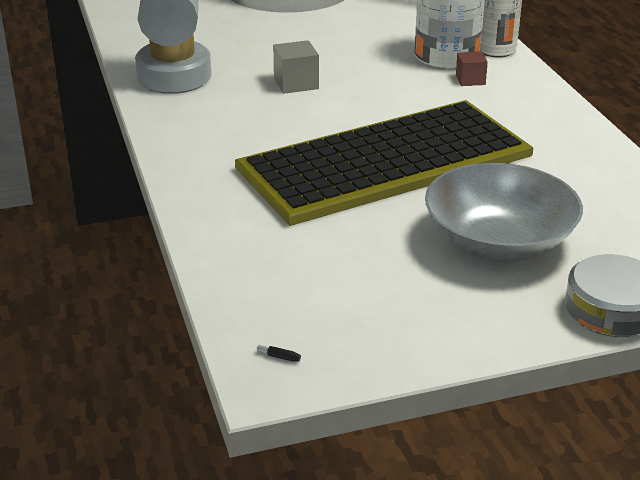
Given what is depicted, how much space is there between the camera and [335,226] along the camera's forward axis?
3.682ft

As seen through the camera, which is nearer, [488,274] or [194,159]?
[488,274]

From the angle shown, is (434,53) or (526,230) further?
(434,53)

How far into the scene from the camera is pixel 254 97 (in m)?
1.36

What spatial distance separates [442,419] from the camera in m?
2.27

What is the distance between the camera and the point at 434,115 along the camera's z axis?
1.28 m

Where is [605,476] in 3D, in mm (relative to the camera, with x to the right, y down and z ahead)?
(544, 450, 2135)

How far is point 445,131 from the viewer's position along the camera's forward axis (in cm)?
125.3

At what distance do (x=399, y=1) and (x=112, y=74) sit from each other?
44.8 centimetres

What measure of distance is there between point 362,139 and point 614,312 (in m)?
0.39

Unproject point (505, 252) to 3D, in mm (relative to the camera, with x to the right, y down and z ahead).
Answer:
(170, 11, 1026)

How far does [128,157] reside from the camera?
9.183 ft

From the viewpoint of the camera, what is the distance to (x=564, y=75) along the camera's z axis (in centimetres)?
359.5

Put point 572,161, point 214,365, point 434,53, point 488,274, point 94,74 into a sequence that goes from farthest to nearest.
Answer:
point 94,74
point 434,53
point 572,161
point 488,274
point 214,365

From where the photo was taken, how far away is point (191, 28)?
1328mm

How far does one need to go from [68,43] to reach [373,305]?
5.831 ft

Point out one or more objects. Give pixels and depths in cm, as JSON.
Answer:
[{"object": "plug", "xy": [279, 353], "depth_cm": 94.6}, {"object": "bowl", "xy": [503, 210], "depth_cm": 113.4}]

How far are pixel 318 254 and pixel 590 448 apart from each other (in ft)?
4.26
